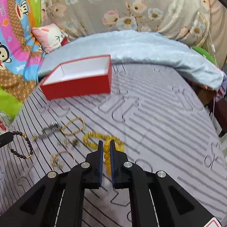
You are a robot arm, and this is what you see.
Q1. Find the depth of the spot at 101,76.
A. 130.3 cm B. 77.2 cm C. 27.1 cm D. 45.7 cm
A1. C

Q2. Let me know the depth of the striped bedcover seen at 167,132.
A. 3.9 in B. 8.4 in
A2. B

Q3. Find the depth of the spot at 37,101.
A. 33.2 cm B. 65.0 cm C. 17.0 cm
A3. A

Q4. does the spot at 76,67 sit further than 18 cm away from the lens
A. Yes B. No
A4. A

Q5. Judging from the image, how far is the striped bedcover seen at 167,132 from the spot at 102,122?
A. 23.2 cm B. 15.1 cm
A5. B

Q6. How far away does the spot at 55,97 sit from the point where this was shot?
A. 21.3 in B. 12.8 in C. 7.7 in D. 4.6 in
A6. B

